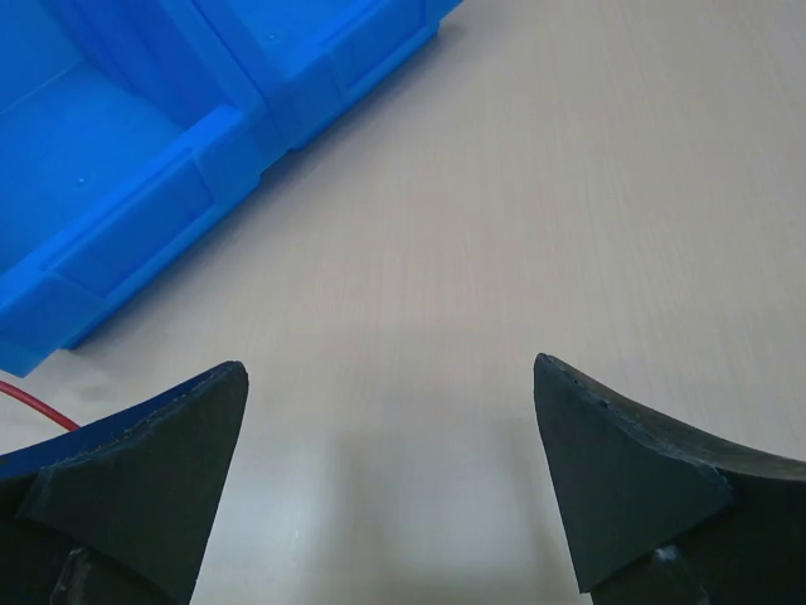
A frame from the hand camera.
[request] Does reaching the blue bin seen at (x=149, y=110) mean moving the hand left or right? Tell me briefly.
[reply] Left!
